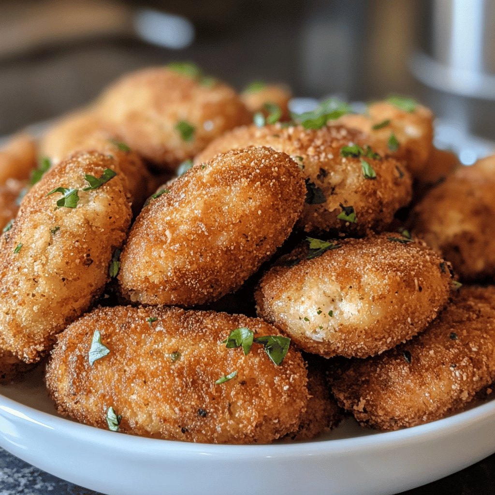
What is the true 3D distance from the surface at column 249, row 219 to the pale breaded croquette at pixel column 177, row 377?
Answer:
5.1 centimetres.
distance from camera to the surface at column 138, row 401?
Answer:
26.1 centimetres.
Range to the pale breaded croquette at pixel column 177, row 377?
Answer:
26.1 centimetres.
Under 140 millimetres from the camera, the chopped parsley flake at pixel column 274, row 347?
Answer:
Nope.
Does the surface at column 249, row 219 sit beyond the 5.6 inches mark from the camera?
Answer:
Yep.
